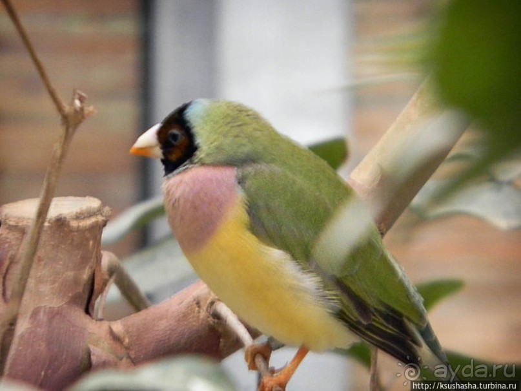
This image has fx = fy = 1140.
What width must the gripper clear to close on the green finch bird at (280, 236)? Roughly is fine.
approx. 2 inches
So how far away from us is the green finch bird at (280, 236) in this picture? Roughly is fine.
approx. 13 inches
